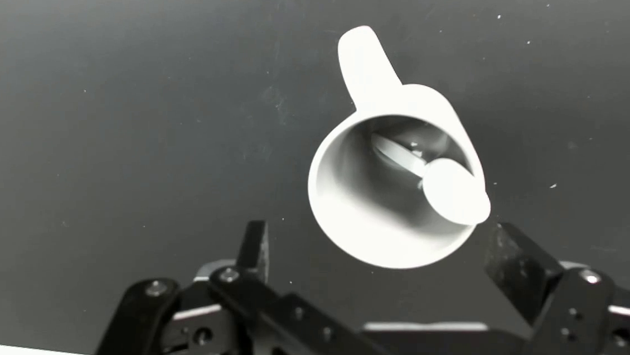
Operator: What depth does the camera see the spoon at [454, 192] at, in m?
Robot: ~0.206 meters
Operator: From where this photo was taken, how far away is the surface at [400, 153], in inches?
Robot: ~12.0 inches
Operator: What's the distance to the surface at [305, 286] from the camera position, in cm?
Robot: ~40.1 centimeters
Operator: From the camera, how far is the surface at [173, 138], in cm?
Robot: ~38.1 centimeters
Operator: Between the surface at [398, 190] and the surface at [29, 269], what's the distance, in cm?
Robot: ~48.7 centimeters
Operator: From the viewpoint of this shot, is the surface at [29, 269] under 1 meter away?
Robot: yes
